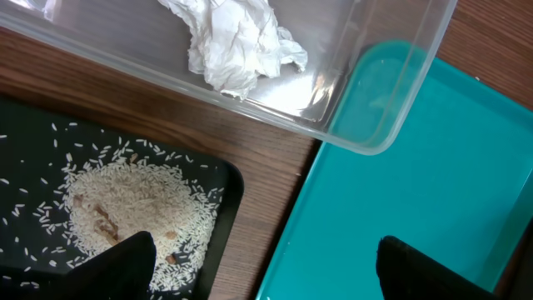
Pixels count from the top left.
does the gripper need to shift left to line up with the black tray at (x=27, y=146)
Yes.
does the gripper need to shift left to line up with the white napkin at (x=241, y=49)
Yes.
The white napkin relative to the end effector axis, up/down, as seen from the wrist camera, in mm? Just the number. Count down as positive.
-50
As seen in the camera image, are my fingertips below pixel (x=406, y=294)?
No.
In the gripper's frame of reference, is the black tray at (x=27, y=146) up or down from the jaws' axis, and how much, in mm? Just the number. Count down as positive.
24
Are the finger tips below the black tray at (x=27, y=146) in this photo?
Yes.
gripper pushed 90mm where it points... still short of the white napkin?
Yes.
